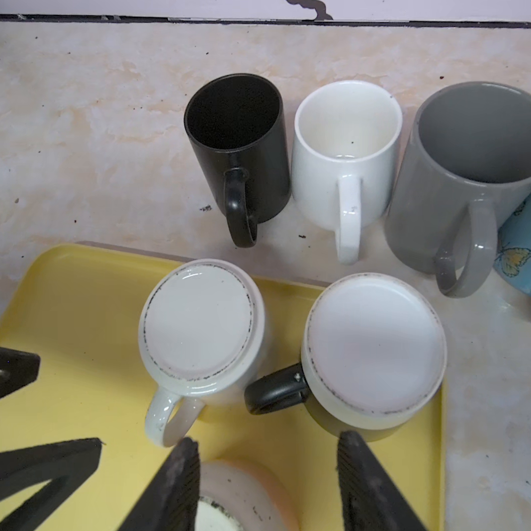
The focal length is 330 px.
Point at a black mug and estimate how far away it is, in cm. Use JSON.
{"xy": [235, 131], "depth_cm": 31.4}
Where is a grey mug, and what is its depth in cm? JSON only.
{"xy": [484, 147], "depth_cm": 23.9}
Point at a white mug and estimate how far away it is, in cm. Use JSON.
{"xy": [348, 119], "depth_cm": 29.6}
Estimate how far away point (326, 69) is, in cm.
41.1
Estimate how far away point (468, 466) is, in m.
0.22
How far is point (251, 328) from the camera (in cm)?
20.0
